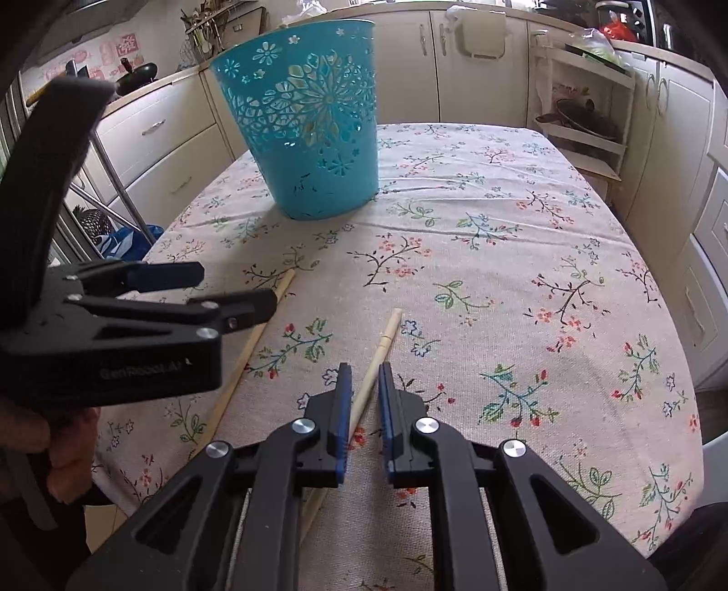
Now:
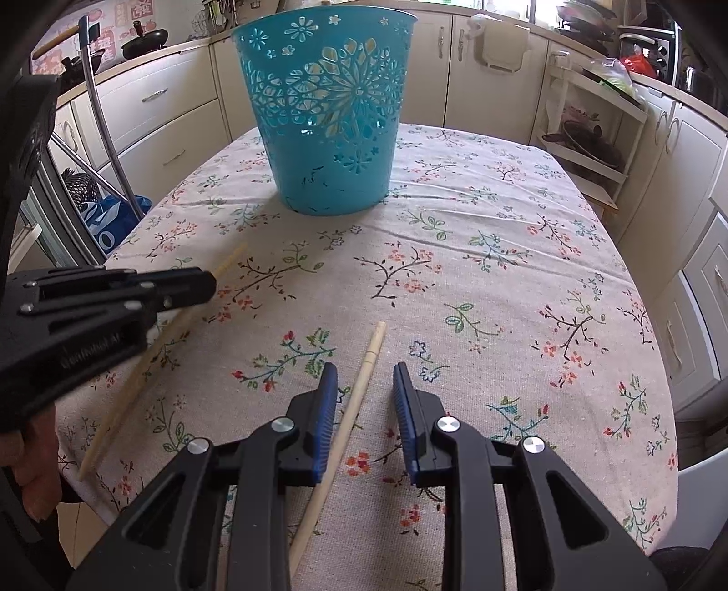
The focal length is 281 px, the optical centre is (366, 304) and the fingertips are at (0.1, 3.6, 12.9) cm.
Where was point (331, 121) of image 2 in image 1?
[311, 131]
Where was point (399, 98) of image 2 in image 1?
[371, 100]
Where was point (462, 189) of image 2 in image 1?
[449, 177]
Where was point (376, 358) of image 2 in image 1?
[369, 339]
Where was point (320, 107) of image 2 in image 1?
[297, 120]
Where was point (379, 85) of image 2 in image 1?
[349, 91]
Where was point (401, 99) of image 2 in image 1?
[374, 101]
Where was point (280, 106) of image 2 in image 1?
[262, 125]
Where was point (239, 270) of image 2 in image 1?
[244, 276]
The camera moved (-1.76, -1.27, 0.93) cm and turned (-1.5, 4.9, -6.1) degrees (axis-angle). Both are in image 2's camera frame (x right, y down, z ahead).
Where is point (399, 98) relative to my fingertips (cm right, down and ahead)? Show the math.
In image 1: (371, 100)
Lens distortion: large, but it mostly cancels out here
With the camera's turn undone = (371, 100) rotated by (1.5, -4.9, 6.1) degrees = (369, 89)
Disparity in x = 369 - 399 = -30 px
Pixels from centre = 369 - 366 = 3 px
Depth = (focal length · move right - pixels from centre · move ahead) / disparity = (281 · (-1.76) - 3 · 0.93) / (-30) = (-494.56 - 2.79) / (-30) = -497.35 / (-30) = 16.6 cm
Right of the camera ≈ 2.5 cm
Down from the camera ≈ -15.3 cm
Offset = (right, down, depth) - fingertips = (2.5, -15.3, 16.6) - (0.1, 3.6, 12.9) = (2.4, -18.9, 3.7) cm
Would closing now pinch that exact spot? no
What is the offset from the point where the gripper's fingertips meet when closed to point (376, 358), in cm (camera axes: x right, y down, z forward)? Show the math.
In image 1: (369, 339)
Lens distortion: small
With the camera's turn undone = (369, 339) rotated by (1.5, -4.9, 6.1) degrees = (342, 331)
Disparity in x = 342 - 376 = -34 px
Pixels from centre = 342 - 366 = -24 px
Depth = (focal length · move right - pixels from centre · move ahead) / disparity = (281 · (-1.76) - (-24) · 0.93) / (-34) = (-494.56 - (-22.32)) / (-34) = -472.24 / (-34) = 13.9 cm
Right of the camera = (x - centre x) · depth / focal length = (376 - 366) · 13.9 / 281 = 0.5 cm
Down from the camera = (y - centre y) · depth / focal length = (358 - 304) · 13.9 / 281 = 2.7 cm
Offset = (right, down, depth) - fingertips = (0.5, 2.7, 13.9) - (0.1, 3.6, 12.9) = (0.4, -0.9, 1.0) cm
Would closing now pinch that exact spot? maybe
